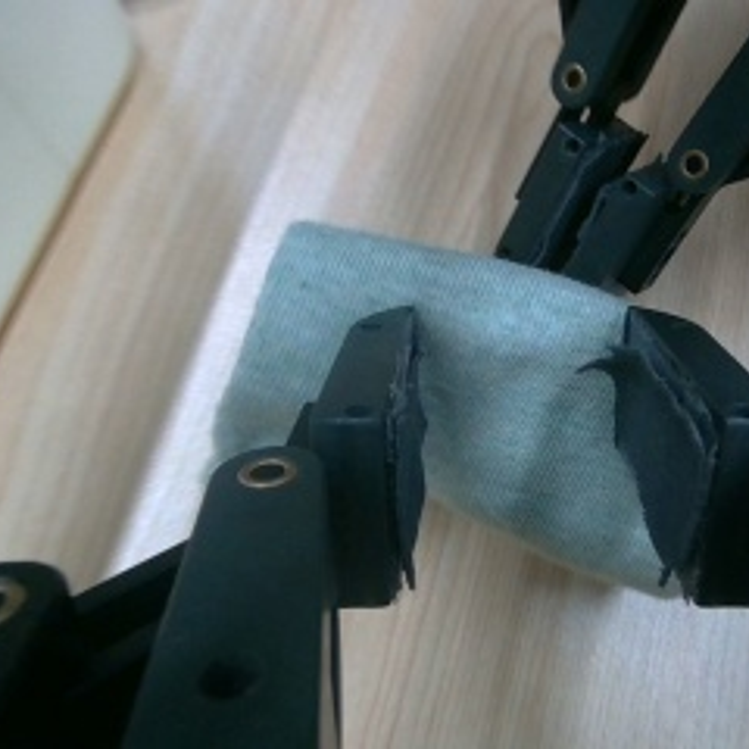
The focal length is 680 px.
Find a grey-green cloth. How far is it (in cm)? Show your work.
Location: (528, 472)
Edge pixels: (446, 502), (520, 270)
Apparent span = √((520 − 446)² + (502 − 270)²) = 244 px
Physical span ≈ 4.0 cm
Depth = focal length × physical span / apparent span = 680 × 4.0 / 244 = 11.1 cm
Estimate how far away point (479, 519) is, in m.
0.112
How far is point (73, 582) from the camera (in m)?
0.134
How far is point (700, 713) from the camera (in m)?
0.130
